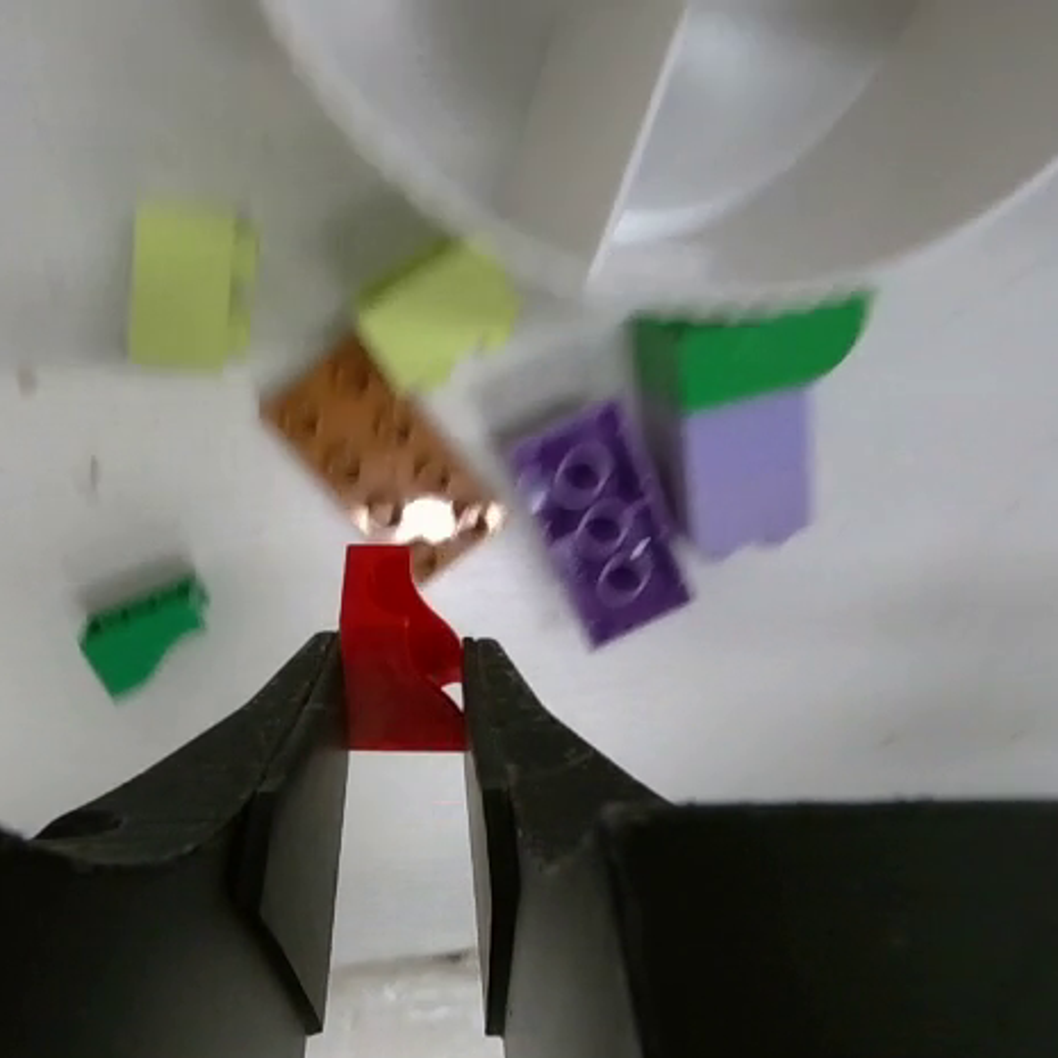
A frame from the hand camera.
Does a tool sliding straight from the pale lilac block @ [747, 472] to the yellow-green chunk move toward the image's left edge?
Options: yes | no
Answer: yes
Wedging a spacer between the bright green wedge and the deep purple studded brick @ [604, 519], should it be placed just right or left of the bright green wedge in the image?
Options: right | left
Answer: right
If a printer prints this photo starting from its bottom edge, which of the pale lilac block @ [747, 472] or the bright green wedge gets printed first?
Options: the bright green wedge | the pale lilac block
Answer: the bright green wedge
With y measured downward from the top of the image, whose center has the lower y number, the pale lilac block @ [747, 472] or the yellow-green chunk?
Options: the pale lilac block | the yellow-green chunk
Answer: the yellow-green chunk
With the camera turned upside down around its lens axis, which side of the pale lilac block @ [747, 472] would the bright green wedge be on, right or left?
Options: right | left
Answer: right
Scanning upward from the bottom edge of the image, which of the yellow-green chunk or the deep purple studded brick @ [604, 519] do you hit first?
Options: the deep purple studded brick | the yellow-green chunk
Answer: the deep purple studded brick
